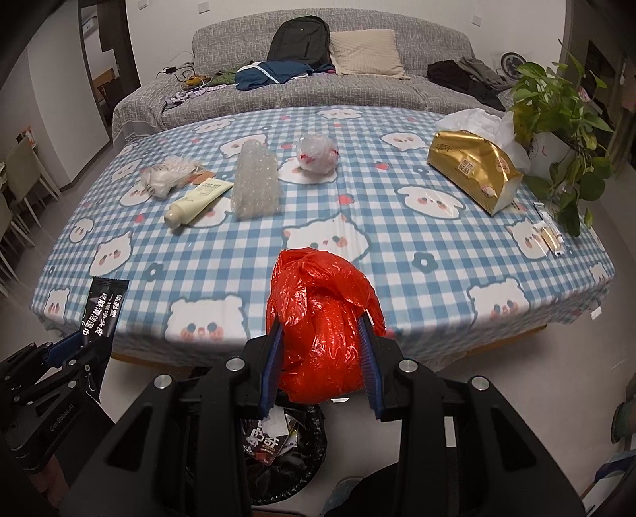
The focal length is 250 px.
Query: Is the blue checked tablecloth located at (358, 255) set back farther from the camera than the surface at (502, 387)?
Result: no
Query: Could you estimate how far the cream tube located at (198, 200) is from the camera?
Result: 306 mm
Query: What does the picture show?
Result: Black gripper arms hold a red plastic bag above a trash bin, beside a cloth-covered table with a sofa behind it.
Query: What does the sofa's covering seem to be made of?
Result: Grey woven fabric
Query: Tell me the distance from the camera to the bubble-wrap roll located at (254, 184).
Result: 297 mm
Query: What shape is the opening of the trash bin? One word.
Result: Round
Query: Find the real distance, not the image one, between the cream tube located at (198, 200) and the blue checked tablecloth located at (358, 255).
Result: 231 mm
